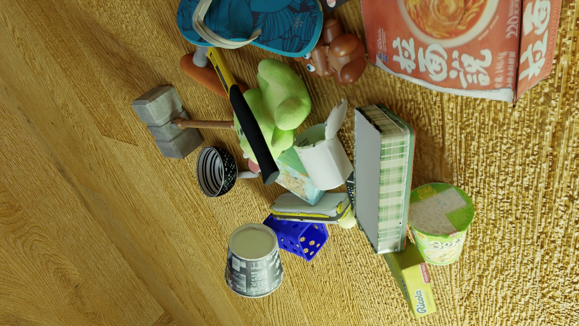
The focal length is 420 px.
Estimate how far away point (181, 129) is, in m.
0.877
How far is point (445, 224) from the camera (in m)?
0.593
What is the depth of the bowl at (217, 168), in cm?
99.0
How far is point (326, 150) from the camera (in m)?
0.644
